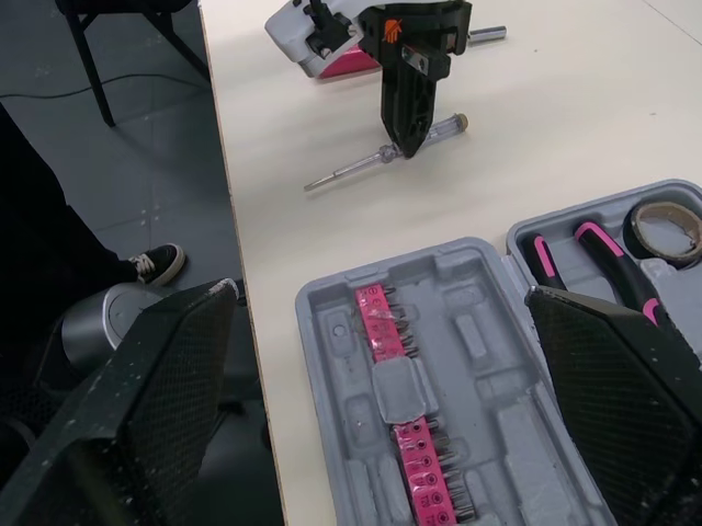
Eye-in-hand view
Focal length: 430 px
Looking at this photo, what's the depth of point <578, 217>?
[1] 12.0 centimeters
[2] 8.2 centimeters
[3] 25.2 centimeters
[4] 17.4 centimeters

3

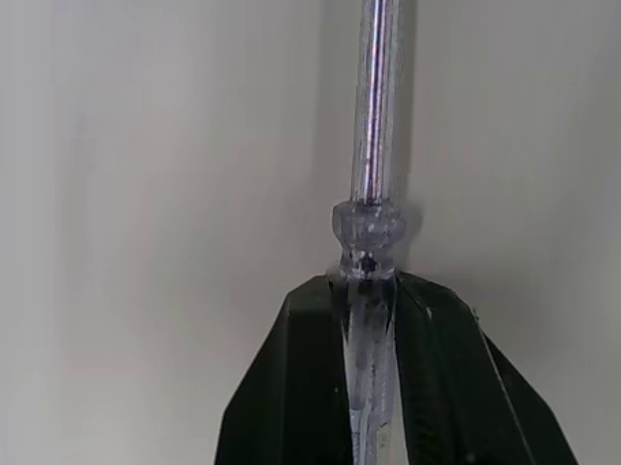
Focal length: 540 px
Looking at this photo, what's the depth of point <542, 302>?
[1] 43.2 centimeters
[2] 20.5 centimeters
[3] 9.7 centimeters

3

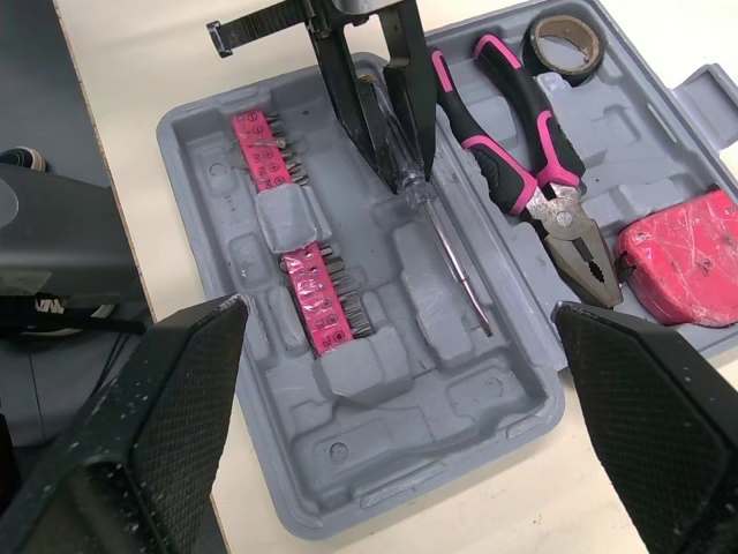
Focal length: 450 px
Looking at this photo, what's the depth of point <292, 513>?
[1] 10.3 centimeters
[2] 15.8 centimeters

2

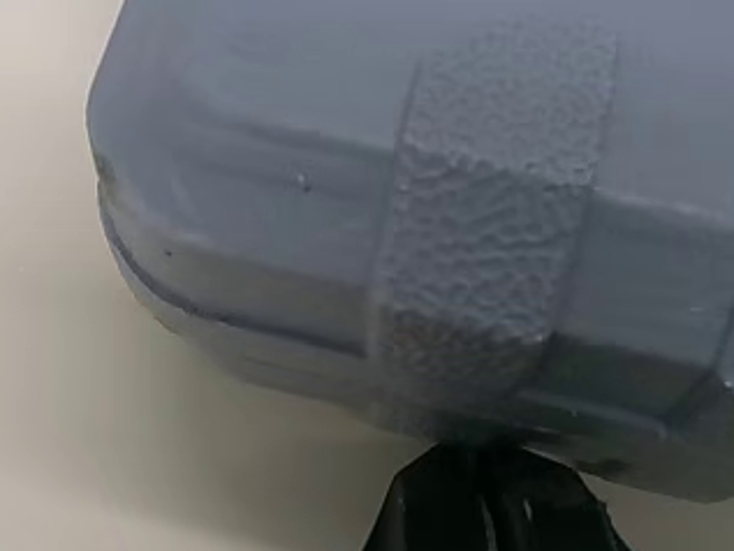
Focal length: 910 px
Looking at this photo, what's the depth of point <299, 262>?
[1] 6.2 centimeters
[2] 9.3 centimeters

1

